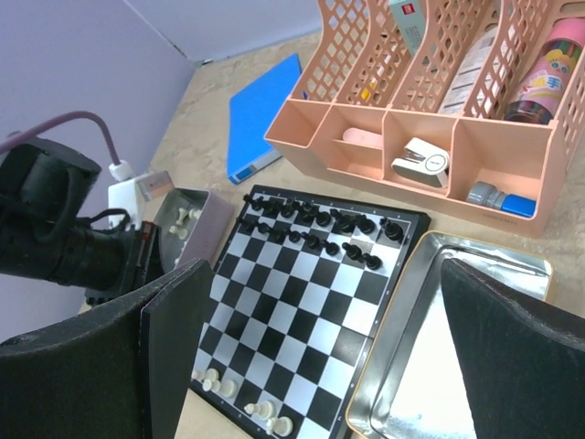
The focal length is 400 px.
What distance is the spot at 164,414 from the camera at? 11.1 cm.
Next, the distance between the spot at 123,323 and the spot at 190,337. 4.2 cm.
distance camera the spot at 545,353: 7.3 cm.
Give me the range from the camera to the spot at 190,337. 13.0 cm.
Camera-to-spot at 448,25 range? 44.9 cm.
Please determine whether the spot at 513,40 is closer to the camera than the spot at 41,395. No.
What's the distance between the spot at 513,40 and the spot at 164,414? 45.2 cm.
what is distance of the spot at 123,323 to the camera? 9.1 cm.
